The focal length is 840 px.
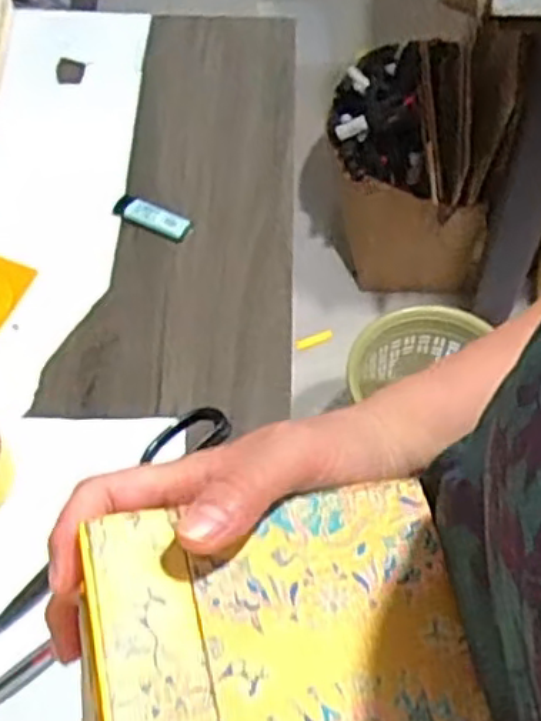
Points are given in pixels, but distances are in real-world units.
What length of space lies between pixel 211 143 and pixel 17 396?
0.336m

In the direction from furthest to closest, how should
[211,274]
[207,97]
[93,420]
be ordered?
[207,97]
[211,274]
[93,420]

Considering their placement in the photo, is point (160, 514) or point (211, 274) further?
point (211, 274)

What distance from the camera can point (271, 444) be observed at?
293 mm

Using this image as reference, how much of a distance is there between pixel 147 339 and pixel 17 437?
14.0 centimetres

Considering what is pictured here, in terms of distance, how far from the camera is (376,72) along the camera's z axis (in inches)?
64.17

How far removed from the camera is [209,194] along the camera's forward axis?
849mm

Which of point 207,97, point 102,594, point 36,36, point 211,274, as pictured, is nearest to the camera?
point 102,594

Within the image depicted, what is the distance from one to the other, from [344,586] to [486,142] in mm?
1229

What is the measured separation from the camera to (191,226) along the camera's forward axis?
0.819m

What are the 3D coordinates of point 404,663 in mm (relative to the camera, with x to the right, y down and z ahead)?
(44, 100, 270)

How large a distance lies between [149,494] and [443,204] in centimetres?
123.1

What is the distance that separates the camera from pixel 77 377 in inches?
28.67

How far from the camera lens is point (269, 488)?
0.282m

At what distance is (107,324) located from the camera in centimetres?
76.1

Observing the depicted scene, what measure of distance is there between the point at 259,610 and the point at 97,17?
2.927 ft

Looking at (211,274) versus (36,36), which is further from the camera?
(36,36)

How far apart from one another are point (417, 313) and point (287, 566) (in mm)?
1070

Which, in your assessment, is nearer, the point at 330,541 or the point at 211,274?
the point at 330,541

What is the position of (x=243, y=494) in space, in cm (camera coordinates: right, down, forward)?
(-0.9, 4.4, 27.6)

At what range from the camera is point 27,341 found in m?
0.751

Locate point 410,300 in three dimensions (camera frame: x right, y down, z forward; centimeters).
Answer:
(28.2, -12.0, 170.3)

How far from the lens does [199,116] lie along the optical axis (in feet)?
2.911
